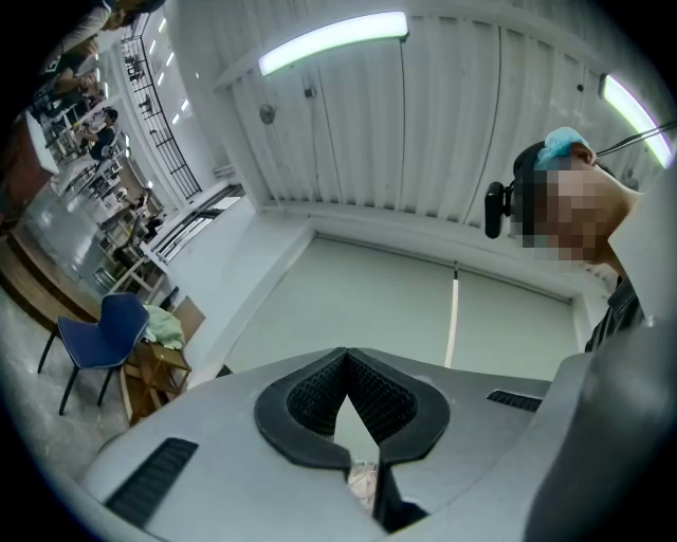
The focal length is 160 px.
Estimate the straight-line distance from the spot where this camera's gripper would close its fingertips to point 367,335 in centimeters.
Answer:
116.6

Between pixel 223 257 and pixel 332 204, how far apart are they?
1.553 m

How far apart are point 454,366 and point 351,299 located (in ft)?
3.174

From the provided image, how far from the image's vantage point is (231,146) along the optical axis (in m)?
1.534

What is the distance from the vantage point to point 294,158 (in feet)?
5.326

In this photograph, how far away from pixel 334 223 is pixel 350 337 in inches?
50.05

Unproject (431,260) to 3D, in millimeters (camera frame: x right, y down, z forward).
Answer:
(900, -67, 1489)

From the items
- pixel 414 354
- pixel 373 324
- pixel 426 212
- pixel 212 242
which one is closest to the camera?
pixel 414 354

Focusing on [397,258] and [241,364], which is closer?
[241,364]

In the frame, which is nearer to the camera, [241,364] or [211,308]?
[241,364]

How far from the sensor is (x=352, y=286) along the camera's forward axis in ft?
4.801

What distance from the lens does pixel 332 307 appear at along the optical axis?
4.441 feet

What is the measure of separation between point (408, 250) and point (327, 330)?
3.727ft

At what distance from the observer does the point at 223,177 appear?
5234mm

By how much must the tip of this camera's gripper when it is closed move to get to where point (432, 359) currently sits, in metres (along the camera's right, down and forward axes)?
(0.638, 0.605, 0.852)

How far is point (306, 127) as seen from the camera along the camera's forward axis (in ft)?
4.206

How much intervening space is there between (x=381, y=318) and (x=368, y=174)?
53.82 inches

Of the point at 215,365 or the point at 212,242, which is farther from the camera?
the point at 212,242

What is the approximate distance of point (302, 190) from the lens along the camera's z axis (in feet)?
6.470

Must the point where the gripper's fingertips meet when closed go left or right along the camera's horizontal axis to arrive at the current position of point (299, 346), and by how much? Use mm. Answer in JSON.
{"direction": "left", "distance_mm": 341}

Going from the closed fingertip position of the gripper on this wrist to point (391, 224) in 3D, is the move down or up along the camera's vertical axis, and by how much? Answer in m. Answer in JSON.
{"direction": "up", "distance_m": 0.486}

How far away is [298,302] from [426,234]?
1.387m

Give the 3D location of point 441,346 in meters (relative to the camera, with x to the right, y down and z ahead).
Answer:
(0.738, 0.587, 0.999)

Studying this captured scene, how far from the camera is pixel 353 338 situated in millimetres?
1162

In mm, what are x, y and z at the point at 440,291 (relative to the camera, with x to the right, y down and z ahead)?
(875, 214, 1278)

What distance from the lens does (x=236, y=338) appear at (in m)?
1.252

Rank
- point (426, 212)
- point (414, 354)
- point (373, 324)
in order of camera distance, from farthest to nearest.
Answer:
point (426, 212)
point (373, 324)
point (414, 354)
